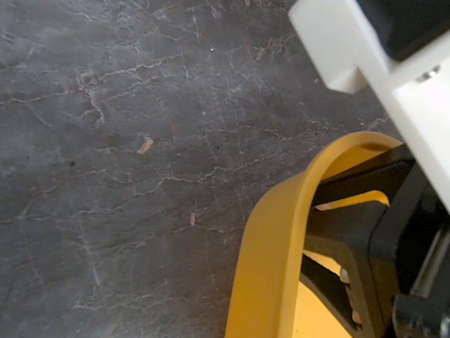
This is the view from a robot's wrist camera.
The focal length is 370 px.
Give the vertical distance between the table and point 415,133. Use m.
0.112 m.
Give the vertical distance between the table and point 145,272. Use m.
0.000 m.
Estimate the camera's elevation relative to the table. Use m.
0.168 m.
